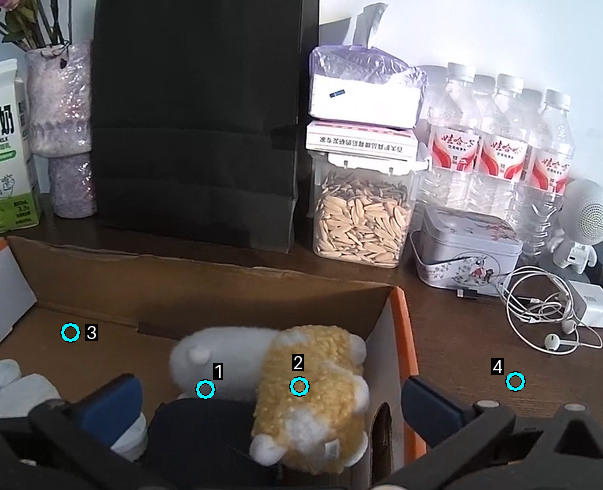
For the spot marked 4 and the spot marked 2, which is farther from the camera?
spot marked 4
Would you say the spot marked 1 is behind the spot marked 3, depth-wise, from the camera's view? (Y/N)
N
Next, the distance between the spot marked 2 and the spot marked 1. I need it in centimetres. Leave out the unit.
7.1
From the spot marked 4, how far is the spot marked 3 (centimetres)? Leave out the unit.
37.0
